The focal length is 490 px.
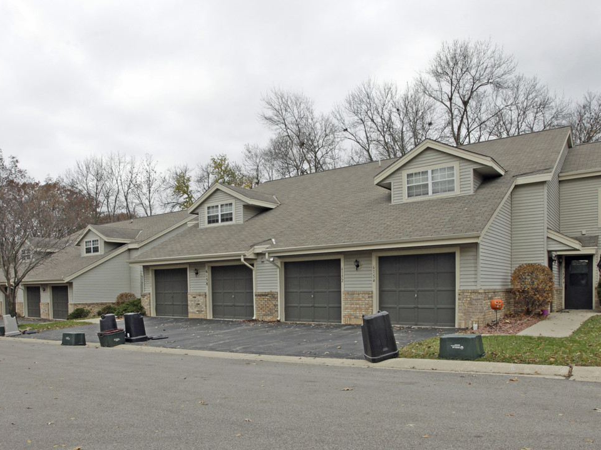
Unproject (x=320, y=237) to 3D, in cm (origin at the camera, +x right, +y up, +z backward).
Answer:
(71, -44, -1768)

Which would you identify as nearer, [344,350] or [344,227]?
[344,350]

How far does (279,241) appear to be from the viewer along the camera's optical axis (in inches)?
743

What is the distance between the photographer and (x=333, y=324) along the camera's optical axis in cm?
1707

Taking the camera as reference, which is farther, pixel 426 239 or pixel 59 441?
pixel 426 239

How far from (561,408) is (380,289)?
1047 centimetres

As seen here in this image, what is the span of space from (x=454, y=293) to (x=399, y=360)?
555 cm

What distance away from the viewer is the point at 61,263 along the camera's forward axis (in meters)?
32.0

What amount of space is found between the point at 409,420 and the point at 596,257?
1598 centimetres

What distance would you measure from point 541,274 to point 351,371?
9.47 m

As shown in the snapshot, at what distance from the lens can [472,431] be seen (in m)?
4.91

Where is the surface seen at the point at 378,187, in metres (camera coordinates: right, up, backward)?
(3.31, 1.58, -20.90)

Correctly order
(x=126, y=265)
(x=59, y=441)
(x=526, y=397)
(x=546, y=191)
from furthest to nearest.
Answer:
(x=126, y=265) → (x=546, y=191) → (x=526, y=397) → (x=59, y=441)

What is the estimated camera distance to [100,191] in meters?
47.3

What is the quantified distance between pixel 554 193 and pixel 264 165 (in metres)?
28.3

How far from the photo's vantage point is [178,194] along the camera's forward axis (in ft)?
150

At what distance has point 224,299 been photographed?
68.9ft

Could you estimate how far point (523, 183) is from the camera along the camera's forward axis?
55.2 feet

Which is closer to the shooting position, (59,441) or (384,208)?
(59,441)

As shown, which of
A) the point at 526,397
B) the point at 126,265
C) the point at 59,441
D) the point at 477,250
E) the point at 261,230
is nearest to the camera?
the point at 59,441

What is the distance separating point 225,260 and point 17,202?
12.1 metres

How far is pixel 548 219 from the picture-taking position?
676 inches

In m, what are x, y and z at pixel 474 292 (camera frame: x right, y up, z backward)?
(5.02, -1.95, -14.13)
